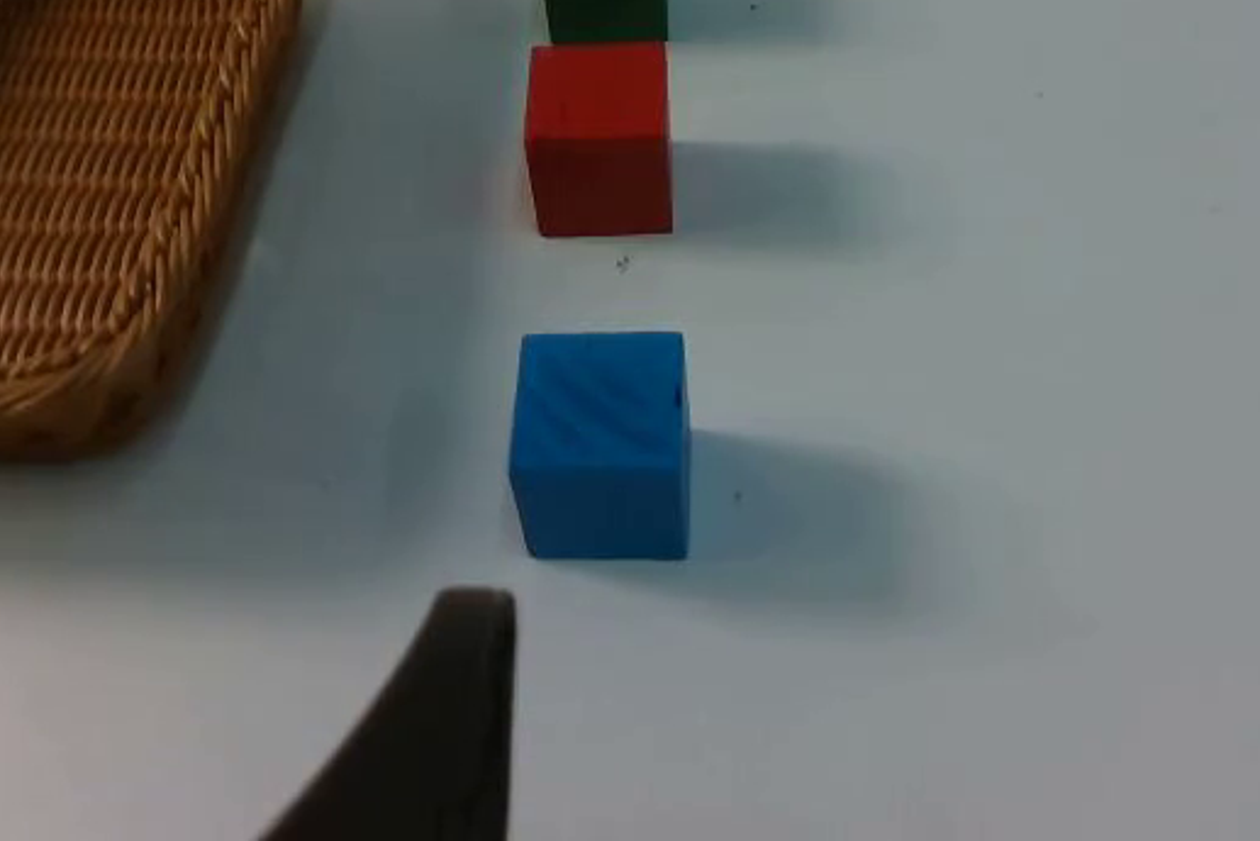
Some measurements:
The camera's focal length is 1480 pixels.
[request] How wide does the blue cube at (600, 442) measure? In mm, please.
[reply] 50 millimetres
[request] How far does the camera sit from the red cube at (600, 137)? In mm, please.
[reply] 502 millimetres
[request] Which is farther out, the white table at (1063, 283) or the blue cube at (600, 442)?
[reply] the white table
